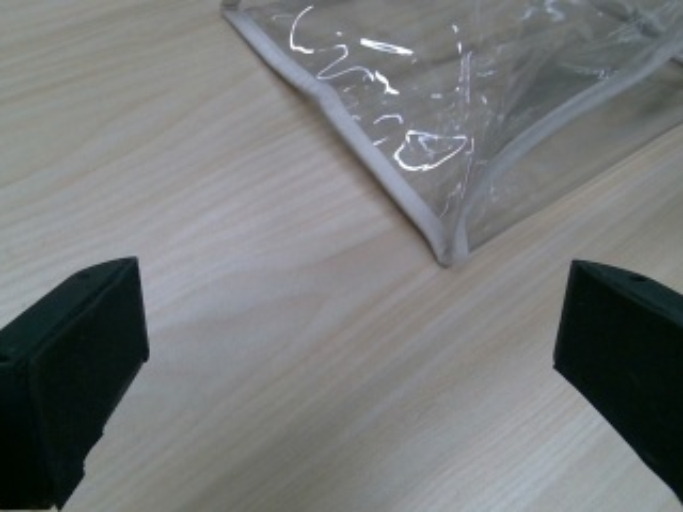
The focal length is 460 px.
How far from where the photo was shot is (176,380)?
0.555 ft

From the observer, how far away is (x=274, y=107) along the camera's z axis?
9.49 inches

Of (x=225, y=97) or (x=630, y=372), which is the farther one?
(x=225, y=97)

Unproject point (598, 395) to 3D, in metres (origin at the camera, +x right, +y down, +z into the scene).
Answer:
(0.045, 0.025, 0.084)

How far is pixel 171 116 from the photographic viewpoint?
0.743 ft

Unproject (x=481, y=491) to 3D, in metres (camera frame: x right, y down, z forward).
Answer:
(0.050, 0.085, 0.171)

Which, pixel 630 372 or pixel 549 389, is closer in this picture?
pixel 630 372

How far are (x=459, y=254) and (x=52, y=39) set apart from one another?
0.24 metres

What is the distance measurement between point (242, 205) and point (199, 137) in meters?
0.04

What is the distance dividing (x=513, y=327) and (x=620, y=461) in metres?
0.06

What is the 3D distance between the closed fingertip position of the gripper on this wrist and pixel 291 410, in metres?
0.08

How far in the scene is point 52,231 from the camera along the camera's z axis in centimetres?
18.7

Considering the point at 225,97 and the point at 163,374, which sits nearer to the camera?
the point at 163,374

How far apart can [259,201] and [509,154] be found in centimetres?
13.3

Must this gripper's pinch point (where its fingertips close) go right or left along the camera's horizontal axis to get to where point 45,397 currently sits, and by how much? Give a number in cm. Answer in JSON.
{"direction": "left", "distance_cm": 4.2}

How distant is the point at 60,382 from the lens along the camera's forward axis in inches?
2.50

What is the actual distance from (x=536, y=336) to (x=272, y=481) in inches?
4.91

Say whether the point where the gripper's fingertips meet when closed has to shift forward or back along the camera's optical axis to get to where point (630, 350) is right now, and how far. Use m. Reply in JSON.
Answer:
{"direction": "back", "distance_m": 0.036}

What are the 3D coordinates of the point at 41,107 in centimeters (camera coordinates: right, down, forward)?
(-14.7, -7.3, 21.6)

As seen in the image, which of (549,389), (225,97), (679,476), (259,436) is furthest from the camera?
(225,97)

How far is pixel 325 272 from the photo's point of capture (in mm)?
201

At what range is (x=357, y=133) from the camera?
236mm

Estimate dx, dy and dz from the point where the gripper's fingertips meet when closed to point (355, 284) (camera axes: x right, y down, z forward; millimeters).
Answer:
(4, 5, 87)

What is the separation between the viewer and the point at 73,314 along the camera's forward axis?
2.68 inches

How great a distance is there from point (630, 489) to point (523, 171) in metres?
0.15

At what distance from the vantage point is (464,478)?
0.17 m

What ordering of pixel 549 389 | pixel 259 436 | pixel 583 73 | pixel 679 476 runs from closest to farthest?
pixel 679 476, pixel 259 436, pixel 549 389, pixel 583 73
